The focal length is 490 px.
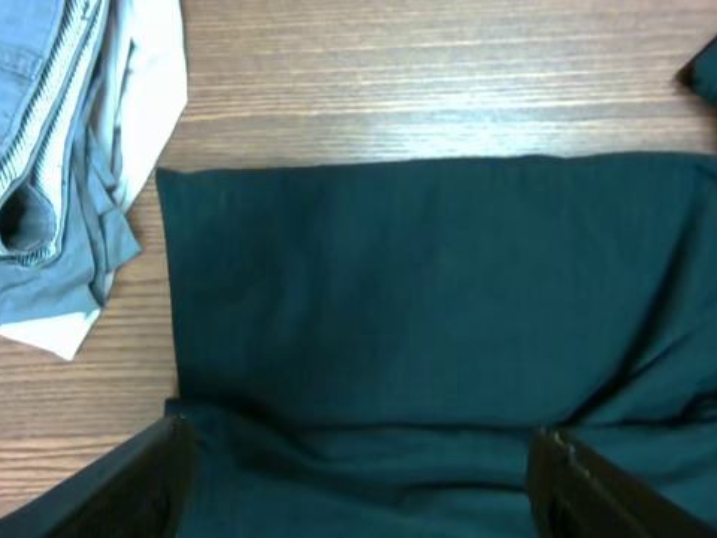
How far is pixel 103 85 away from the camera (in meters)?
0.280

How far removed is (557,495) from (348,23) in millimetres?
314

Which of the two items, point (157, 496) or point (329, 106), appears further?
point (329, 106)

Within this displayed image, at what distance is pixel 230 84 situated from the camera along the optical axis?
320 millimetres

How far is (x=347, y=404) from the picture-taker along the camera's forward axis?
33.0cm

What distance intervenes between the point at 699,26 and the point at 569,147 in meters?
0.120

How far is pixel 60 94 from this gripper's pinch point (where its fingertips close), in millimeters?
234

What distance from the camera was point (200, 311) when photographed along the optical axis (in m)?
0.326

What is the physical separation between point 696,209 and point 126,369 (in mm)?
402

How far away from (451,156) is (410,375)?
0.151 meters

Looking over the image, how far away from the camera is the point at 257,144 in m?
0.322

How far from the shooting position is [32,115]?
0.229 meters

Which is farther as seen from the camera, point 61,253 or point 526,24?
point 526,24

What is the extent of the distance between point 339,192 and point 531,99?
5.60 inches

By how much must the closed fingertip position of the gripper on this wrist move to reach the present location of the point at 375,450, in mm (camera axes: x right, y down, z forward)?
(12, 89, 232)

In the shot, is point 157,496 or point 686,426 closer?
point 157,496

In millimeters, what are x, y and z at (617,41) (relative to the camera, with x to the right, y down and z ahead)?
(174, -153, 321)

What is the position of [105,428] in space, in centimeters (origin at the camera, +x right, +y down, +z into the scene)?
(-17.2, 10.9, 33.0)

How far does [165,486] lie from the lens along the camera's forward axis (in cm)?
8.4

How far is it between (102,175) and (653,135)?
351 mm

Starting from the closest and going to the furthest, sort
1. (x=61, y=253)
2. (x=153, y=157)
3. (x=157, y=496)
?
(x=157, y=496), (x=61, y=253), (x=153, y=157)

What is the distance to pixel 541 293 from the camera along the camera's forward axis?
12.90 inches

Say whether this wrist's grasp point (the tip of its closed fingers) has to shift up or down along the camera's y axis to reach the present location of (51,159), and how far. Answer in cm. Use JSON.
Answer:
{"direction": "up", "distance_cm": 8.9}

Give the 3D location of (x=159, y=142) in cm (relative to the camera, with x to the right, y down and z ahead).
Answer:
(-13.0, -8.2, 31.8)

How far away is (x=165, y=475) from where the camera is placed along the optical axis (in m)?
0.084

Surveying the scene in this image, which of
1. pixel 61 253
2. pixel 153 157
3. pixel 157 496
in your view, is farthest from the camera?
pixel 153 157

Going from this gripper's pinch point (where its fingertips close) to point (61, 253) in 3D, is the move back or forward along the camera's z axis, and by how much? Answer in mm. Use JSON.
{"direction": "forward", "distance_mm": 172}
